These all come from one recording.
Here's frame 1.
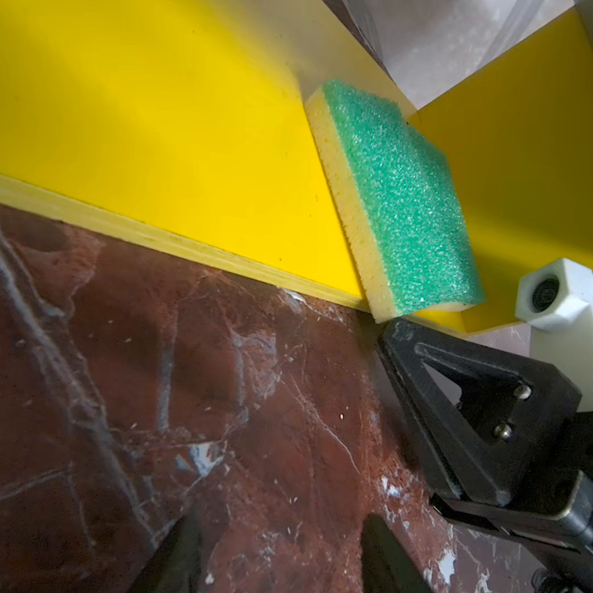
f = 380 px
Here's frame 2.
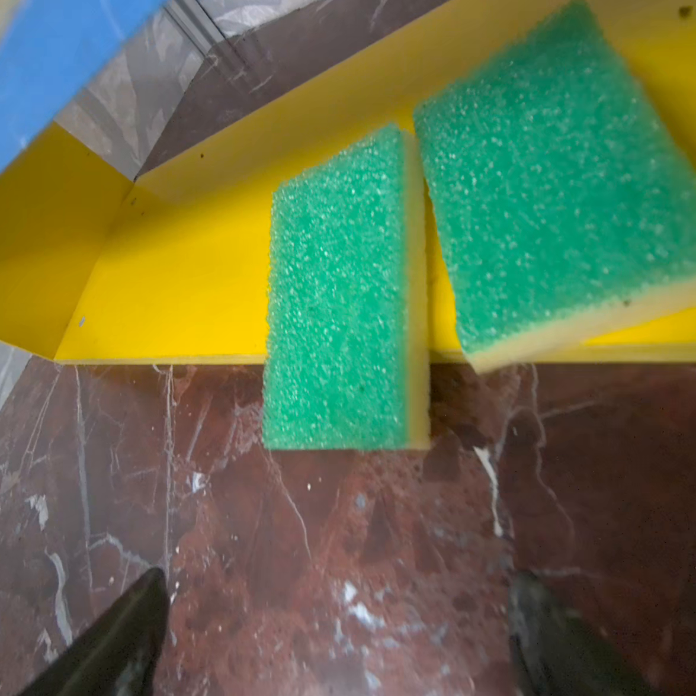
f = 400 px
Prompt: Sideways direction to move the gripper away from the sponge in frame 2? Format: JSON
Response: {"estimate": "left"}

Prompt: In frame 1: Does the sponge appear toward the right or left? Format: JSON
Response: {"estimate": "right"}

